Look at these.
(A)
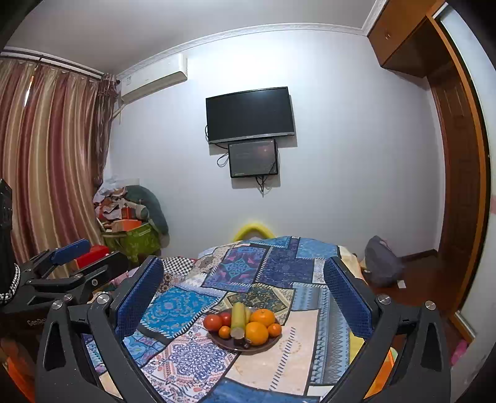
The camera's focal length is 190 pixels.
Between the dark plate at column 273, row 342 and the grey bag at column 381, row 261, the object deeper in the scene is the grey bag.
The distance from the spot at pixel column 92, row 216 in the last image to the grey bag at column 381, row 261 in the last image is 8.7 feet.
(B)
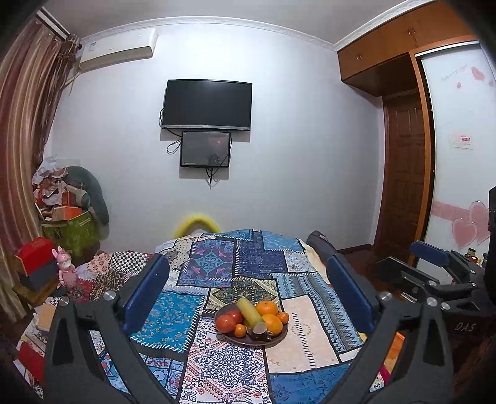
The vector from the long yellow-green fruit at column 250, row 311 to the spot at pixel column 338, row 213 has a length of 6.0 feet.
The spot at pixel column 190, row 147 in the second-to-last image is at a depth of 5.5 feet.
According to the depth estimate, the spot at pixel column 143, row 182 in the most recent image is 4.7 feet from the camera.
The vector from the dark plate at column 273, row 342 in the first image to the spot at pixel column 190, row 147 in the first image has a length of 5.5 feet.
